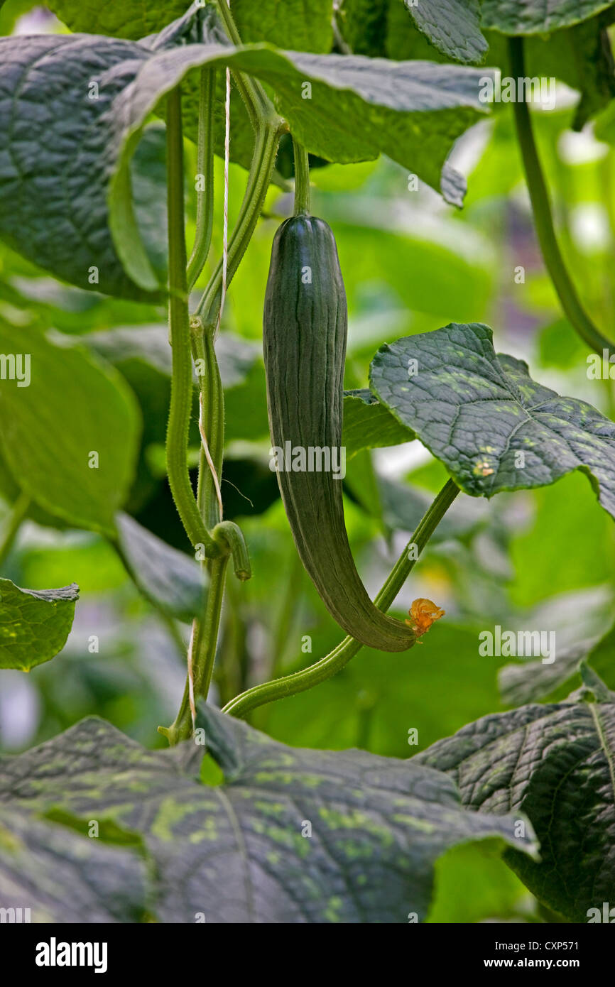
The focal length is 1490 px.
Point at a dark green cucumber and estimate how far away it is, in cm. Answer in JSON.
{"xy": [317, 420], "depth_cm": 88.6}
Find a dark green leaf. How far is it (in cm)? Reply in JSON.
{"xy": [332, 106], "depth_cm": 81.4}
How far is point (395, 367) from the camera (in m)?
0.905
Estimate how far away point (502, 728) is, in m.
1.072
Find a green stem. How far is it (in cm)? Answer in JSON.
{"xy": [179, 336], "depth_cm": 81.0}
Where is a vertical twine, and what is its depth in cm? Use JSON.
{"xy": [202, 429], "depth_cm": 89.3}
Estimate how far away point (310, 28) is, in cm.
102.2
